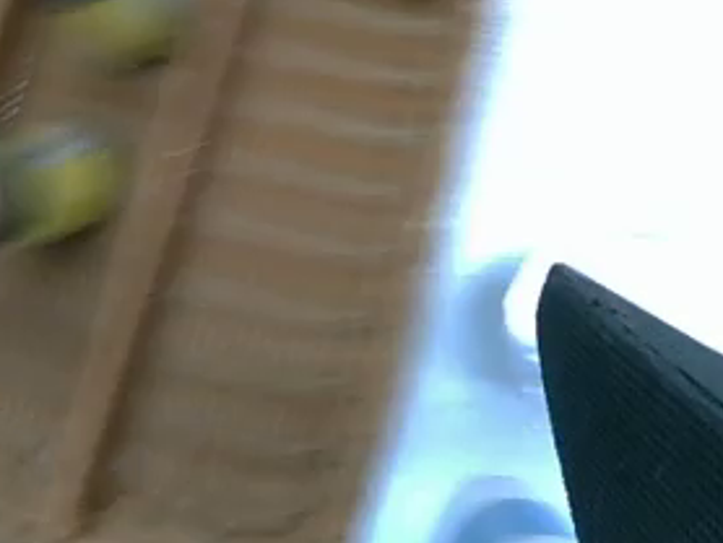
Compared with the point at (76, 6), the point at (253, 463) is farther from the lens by 3.7 in.
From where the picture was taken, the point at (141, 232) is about 16.4 in away.
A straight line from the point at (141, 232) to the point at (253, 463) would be 4.2 in long.
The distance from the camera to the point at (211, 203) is 16.6 in.
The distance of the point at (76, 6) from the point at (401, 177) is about 6.1 in.
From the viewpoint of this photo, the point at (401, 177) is 16.7 in away.
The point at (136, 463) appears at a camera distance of 16.6 in.
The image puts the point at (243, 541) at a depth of 16.5 in.
